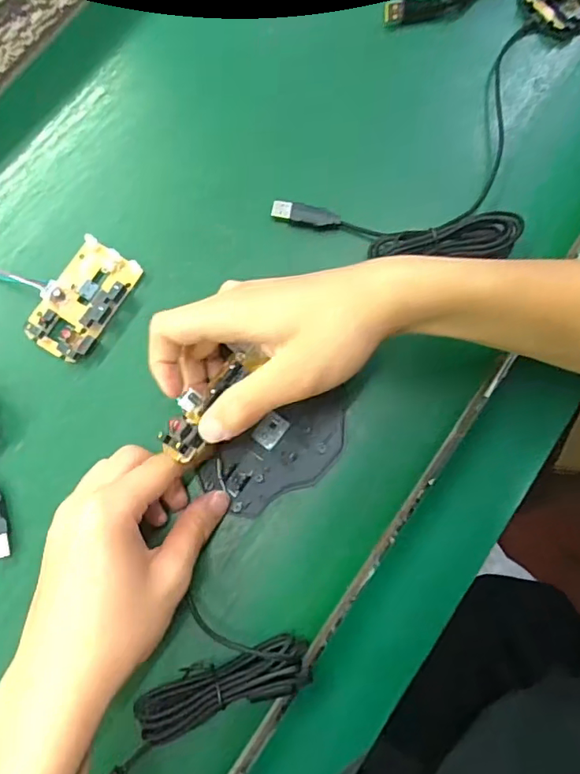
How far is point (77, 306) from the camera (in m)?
0.34
